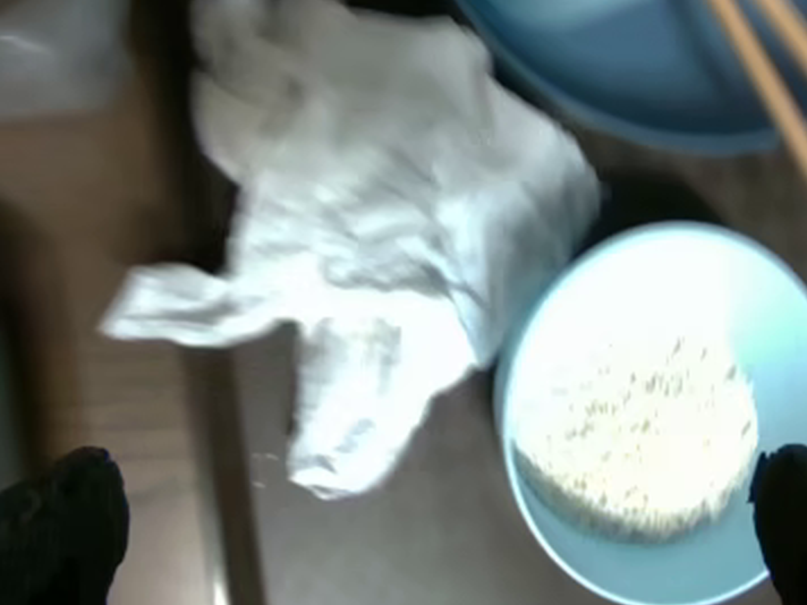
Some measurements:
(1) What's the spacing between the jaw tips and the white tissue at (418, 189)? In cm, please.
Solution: 14.4 cm
